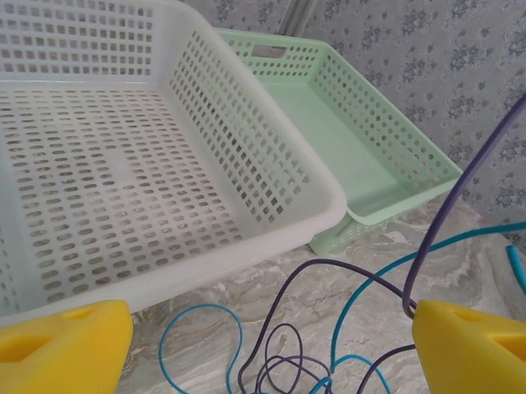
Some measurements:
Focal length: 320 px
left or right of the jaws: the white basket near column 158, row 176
Easy: left.
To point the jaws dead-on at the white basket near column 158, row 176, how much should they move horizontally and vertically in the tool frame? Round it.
You'd move 0.12 metres to the left and 0.05 metres down.
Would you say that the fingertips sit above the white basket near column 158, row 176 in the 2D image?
No.
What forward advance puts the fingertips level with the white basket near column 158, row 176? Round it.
Around 0.24 metres to go.
